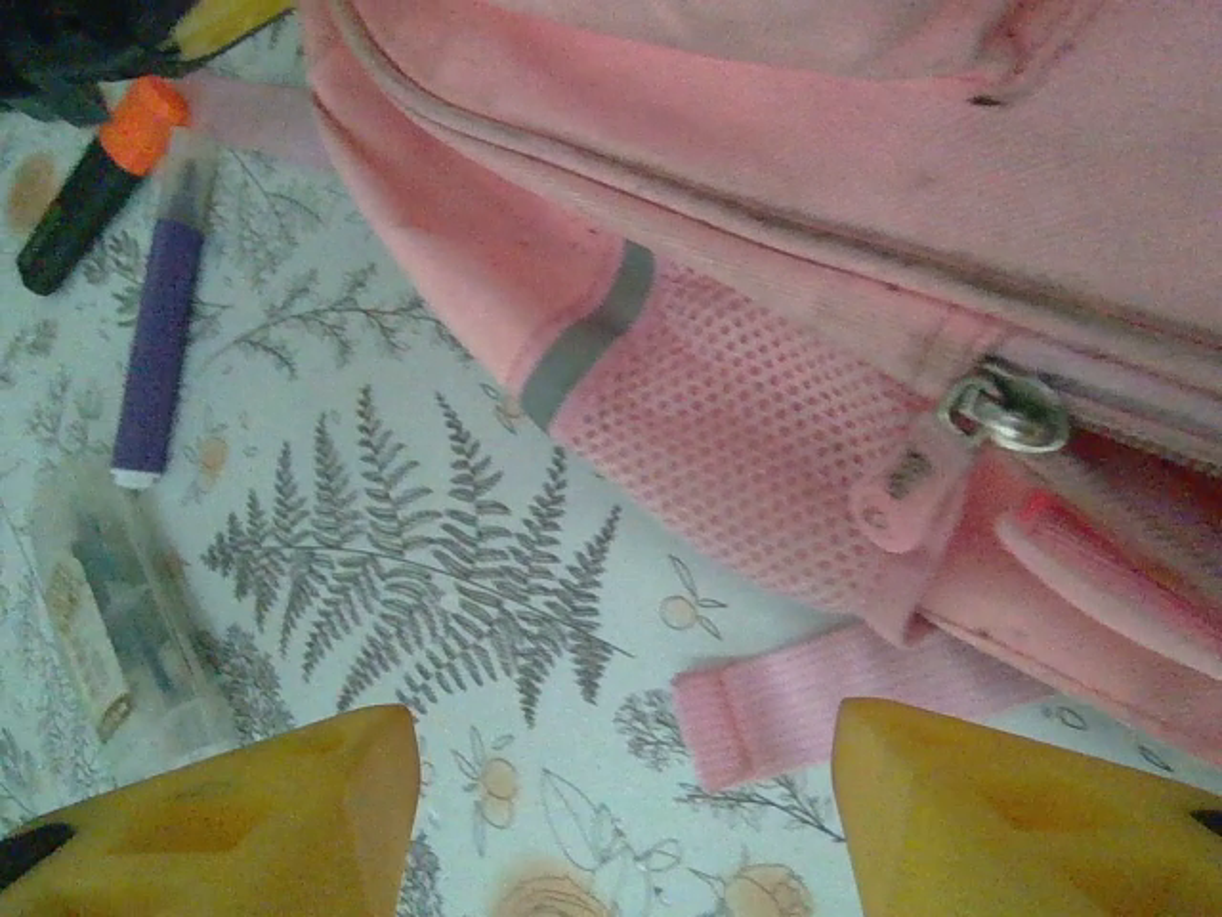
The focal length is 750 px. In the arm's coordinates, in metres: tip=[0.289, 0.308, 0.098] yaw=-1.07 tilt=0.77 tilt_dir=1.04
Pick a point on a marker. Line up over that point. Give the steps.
Marker: pixel (96, 182)
Where the gripper would land: (787, 682)
Gap right in the picture: about -0.262 m
Gap up in the picture: about 0.188 m
Picture right, in the arm's axes = (cos(yaw), sin(yaw)) = (cos(-1.07), sin(-1.07)) = (0.480, -0.877)
Picture up, in the arm's axes = (-sin(yaw), cos(yaw)) = (0.877, 0.480)
Move = gap right * picture right + gap up * picture up = -0.262 * (0.480, -0.877) + 0.188 * (0.877, 0.480) = (0.039, 0.320) m
Goal = tip + move = (0.289, 0.308) + (0.039, 0.320) = (0.328, 0.628) m
Length of the move = sqrt(0.039^2 + 0.320^2) = 0.322 m
Lined up already (within 0.02 m)? 0.322 >= 0.02, so no
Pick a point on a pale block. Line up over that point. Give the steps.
Pale block: pixel (105, 612)
Where the gripper would land: (787, 682)
Gap right in the picture: about -0.221 m
Gap up in the picture: about 0.017 m
Picture right, in the arm's axes = (cos(yaw), sin(yaw)) = (cos(-1.07), sin(-1.07)) = (0.480, -0.877)
Picture up, in the arm's axes = (-sin(yaw), cos(yaw)) = (0.877, 0.480)
Move = gap right * picture right + gap up * picture up = -0.221 * (0.480, -0.877) + 0.017 * (0.877, 0.480) = (-0.091, 0.202) m
Goal = tip + move = (0.289, 0.308) + (-0.091, 0.202) = (0.198, 0.510) m
Length of the move = sqrt((-0.091)^2 + 0.202^2) = 0.222 m
Lined up already (within 0.02 m)? 0.222 >= 0.02, so no
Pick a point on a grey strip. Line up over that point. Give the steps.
Grey strip: pixel (589, 342)
Where the gripper would land: (787, 682)
Gap right in the picture: about -0.025 m
Gap up in the picture: about 0.069 m
Picture right, in the arm's axes = (cos(yaw), sin(yaw)) = (cos(-1.07), sin(-1.07)) = (0.480, -0.877)
Picture up, in the arm's axes = (-sin(yaw), cos(yaw)) = (0.877, 0.480)
Move = gap right * picture right + gap up * picture up = -0.025 * (0.480, -0.877) + 0.069 * (0.877, 0.480) = (0.049, 0.055) m
Goal = tip + move = (0.289, 0.308) + (0.049, 0.055) = (0.338, 0.363) m
Length of the move = sqrt(0.049^2 + 0.055^2) = 0.074 m
Lined up already (within 0.02 m)? 0.074 >= 0.02, so no
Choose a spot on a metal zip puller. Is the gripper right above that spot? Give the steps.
Metal zip puller: pixel (993, 409)
Where the gripper would land: (787, 682)
Gap right in the picture: about 0.046 m
Gap up in the picture: about 0.042 m
Picture right, in the arm's axes = (cos(yaw), sin(yaw)) = (cos(-1.07), sin(-1.07)) = (0.480, -0.877)
Picture up, in the arm's axes = (-sin(yaw), cos(yaw)) = (0.877, 0.480)
Move = gap right * picture right + gap up * picture up = 0.046 * (0.480, -0.877) + 0.042 * (0.877, 0.480) = (0.059, -0.020) m
Goal = tip + move = (0.289, 0.308) + (0.059, -0.020) = (0.348, 0.288) m
Length of the move = sqrt(0.059^2 + (-0.020)^2) = 0.062 m
Lined up (within 0.02 m)? 0.062 >= 0.02, so no
